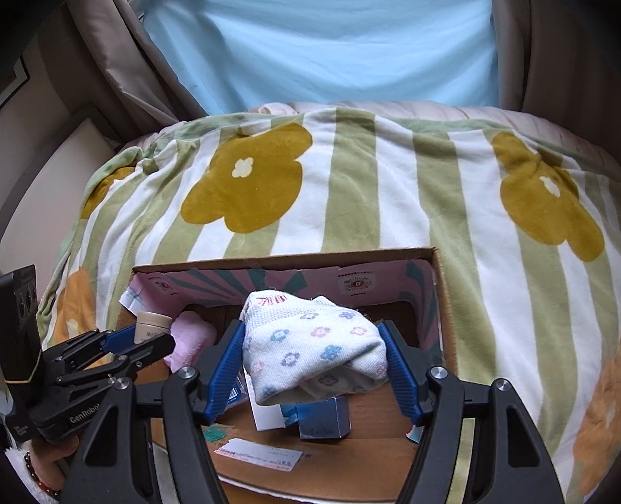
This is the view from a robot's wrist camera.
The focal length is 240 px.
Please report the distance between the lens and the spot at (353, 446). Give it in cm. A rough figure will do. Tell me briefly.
15 cm.
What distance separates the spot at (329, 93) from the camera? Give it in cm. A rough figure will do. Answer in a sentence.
It's 66 cm away.
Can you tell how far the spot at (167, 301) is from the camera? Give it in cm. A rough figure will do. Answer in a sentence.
That's 27 cm.
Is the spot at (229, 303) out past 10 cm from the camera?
yes
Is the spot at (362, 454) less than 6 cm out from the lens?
no
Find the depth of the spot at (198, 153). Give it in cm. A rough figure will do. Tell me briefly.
Roughly 50 cm.
